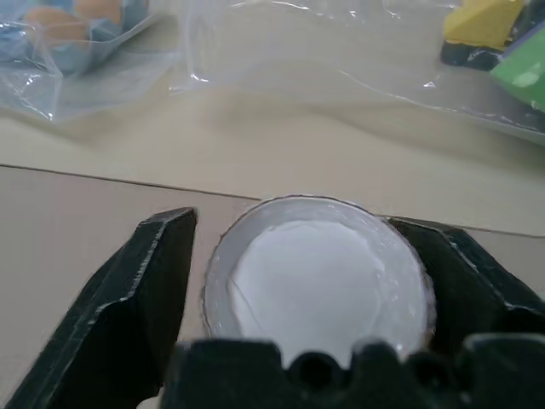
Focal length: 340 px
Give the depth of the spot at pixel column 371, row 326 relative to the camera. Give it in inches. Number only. 2.9
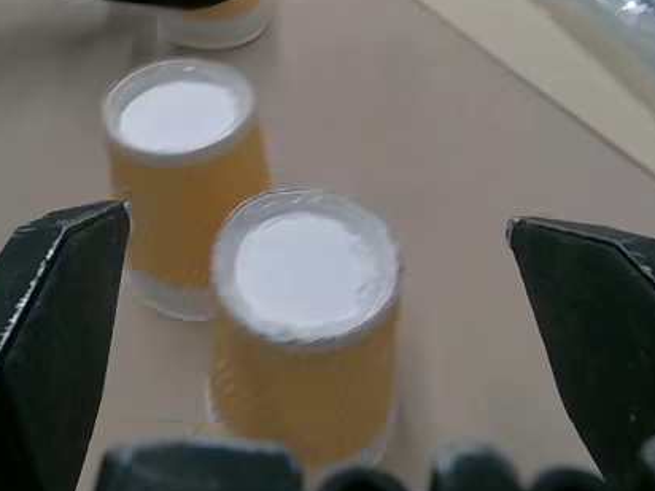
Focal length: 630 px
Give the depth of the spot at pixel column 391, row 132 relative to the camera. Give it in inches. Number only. 13.0
